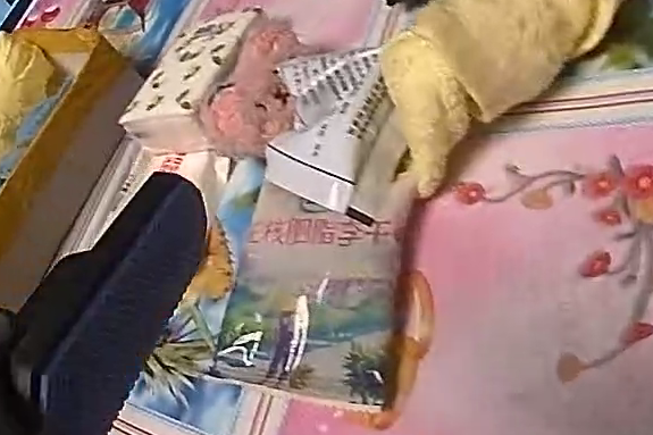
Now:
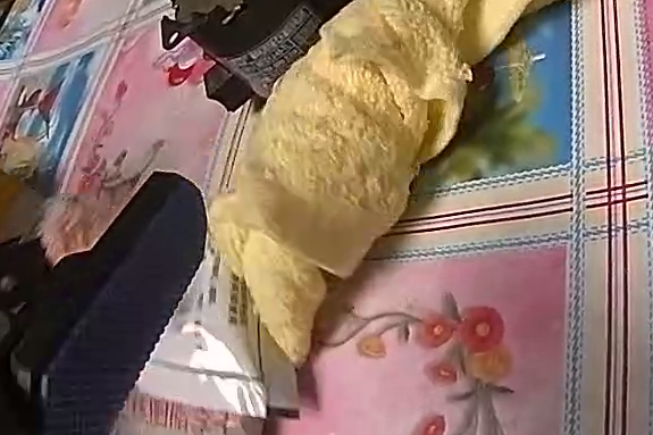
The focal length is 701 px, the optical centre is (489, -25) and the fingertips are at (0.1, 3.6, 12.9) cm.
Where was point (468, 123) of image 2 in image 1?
[622, 27]
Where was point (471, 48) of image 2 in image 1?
out of view
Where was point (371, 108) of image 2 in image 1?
out of view
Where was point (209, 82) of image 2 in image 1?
out of view
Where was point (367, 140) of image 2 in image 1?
[557, 23]
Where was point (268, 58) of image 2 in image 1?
out of view
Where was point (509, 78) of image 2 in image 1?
out of view
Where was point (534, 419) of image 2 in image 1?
out of view
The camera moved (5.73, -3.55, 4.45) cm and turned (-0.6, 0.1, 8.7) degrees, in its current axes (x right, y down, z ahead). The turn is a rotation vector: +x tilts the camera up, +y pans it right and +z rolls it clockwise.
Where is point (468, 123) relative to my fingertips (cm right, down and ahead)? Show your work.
In image 1: (622, 27)
Lens distortion: small
Corrected for the turn = (622, 27) rotated by (0.6, -0.1, -8.7) degrees = (626, -1)
Shift in x = 626 − 468 = 158 px
Pixels from centre = 626 − 489 = 137 px
Depth = (focal length × move right − pixels from centre × move ahead) / shift = (701 × 5.73 − 137 × 4.45) / 158 = (4016.73 − 609.65) / 158 = 3407.08 / 158 = 21.6 cm
Right of the camera = (x − centre x) × depth / focal length = (468 − 489) × 21.6 / 701 = -0.6 cm
Down from the camera = (y − centre y) × depth / focal length = (123 − (-25)) × 21.6 / 701 = 4.6 cm
Offset = (right, down, depth) − fingertips = (-0.6, 4.6, 21.6) − (0.1, 3.6, 12.9) = (-0.7, 1.0, 8.7) cm
Would the fingertips close on that exact spot? no
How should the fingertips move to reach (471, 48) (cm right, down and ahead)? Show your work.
In image 1: out of view, so can't triangulate
Depth by eye ≈ 20.6 cm
Right of the camera = (x − centre x) × depth / focal length = (471 − 489) × 20.6 / 701 = -0.5 cm
Down from the camera = (y − centre y) × depth / focal length = (48 − (-25)) × 20.6 / 701 = 2.1 cm
Offset = (right, down, depth) − fingertips = (-0.5, 2.1, 20.6) − (0.1, 3.6, 12.9) = (-0.6, -1.5, 7.7) cm
Would the fingertips close on that exact spot? no
